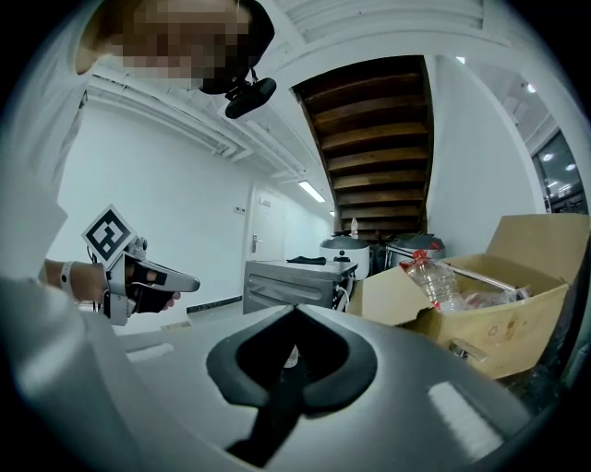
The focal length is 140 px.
- distance from camera to point 272,162 (millimetres): 2268
- est. distance point 353,197 to point 290,143 (millimetres): 1276
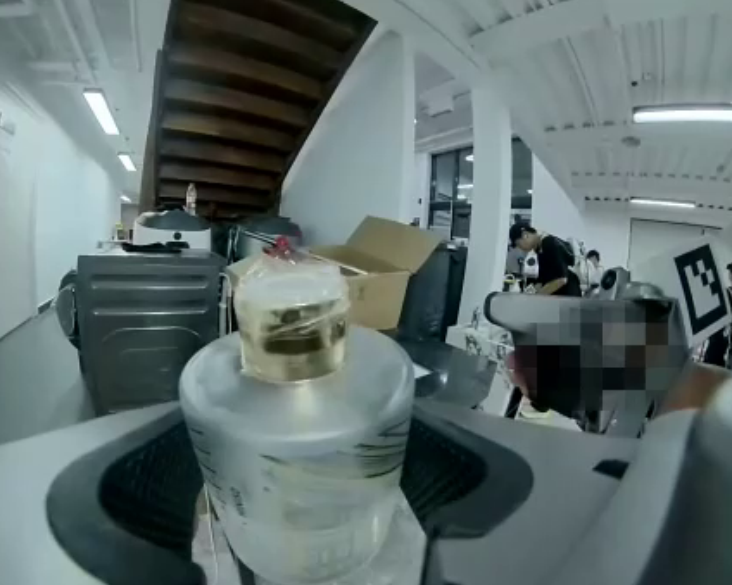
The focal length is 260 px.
- distance from camera to point 541,301 (millimetres): 174
- est. distance point 451,99 to point 230,133 (millimetres): 5631
